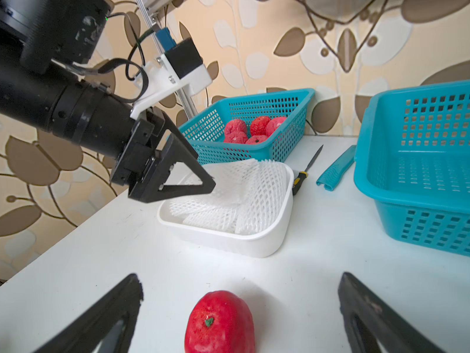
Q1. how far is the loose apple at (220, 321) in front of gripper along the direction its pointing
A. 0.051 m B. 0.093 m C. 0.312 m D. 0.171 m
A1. A

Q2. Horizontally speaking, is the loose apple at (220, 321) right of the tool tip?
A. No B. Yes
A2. A

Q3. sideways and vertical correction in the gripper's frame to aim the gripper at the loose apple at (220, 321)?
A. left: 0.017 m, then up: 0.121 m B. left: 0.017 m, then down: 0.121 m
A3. B

